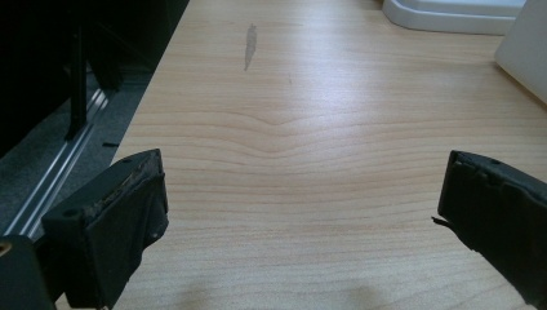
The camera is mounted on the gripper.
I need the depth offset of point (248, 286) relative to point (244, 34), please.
-15.9 centimeters
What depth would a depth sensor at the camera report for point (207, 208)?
13.6 centimeters
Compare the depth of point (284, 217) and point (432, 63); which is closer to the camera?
Point (284, 217)
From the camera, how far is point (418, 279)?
11.8 centimeters
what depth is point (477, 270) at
12.2 centimeters
